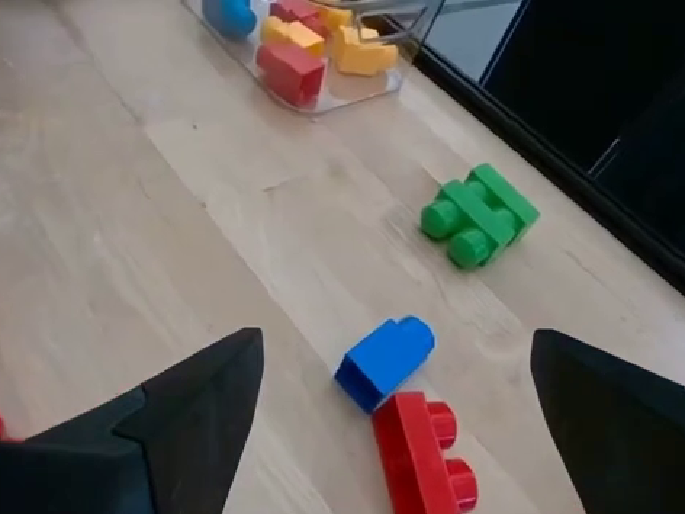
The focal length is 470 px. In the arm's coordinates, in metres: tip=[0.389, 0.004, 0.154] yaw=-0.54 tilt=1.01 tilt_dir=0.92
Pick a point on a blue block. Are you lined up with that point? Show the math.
Blue block: pixel (385, 357)
Where the gripper would land if lowered vertically: (320, 492)
Offset right in the image ≈ 0.031 m
Offset up in the image ≈ 0.064 m
Image right, in the arm's axes = (cos(yaw), sin(yaw)) = (cos(-0.54), sin(-0.54)) = (0.858, -0.514)
Image up, in the arm's axes = (-sin(yaw), cos(yaw)) = (0.514, 0.858)
Move = offset right * image right + offset up * image up = 0.031 * (0.858, -0.514) + 0.064 * (0.514, 0.858) = (0.059, 0.039) m
New position = tip + move = (0.389, 0.004) + (0.059, 0.039) = (0.448, 0.043) m
Length of the move = sqrt(0.059^2 + 0.039^2) = 0.071 m
Lined up (within 0.02 m)? 0.071 >= 0.02, so no
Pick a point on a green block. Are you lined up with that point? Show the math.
Green block: pixel (478, 215)
Where the gripper would land if lowered vertically: (320, 492)
Offset right in the image ≈ 0.109 m
Offset up in the image ≈ 0.190 m
Image right, in the arm's axes = (cos(yaw), sin(yaw)) = (cos(-0.54), sin(-0.54)) = (0.858, -0.514)
Image up, in the arm's axes = (-sin(yaw), cos(yaw)) = (0.514, 0.858)
Move = offset right * image right + offset up * image up = 0.109 * (0.858, -0.514) + 0.190 * (0.514, 0.858) = (0.191, 0.107) m
New position = tip + move = (0.389, 0.004) + (0.191, 0.107) = (0.580, 0.111) m
Length of the move = sqrt(0.191^2 + 0.107^2) = 0.219 m
Lined up (within 0.02 m)? 0.219 >= 0.02, so no
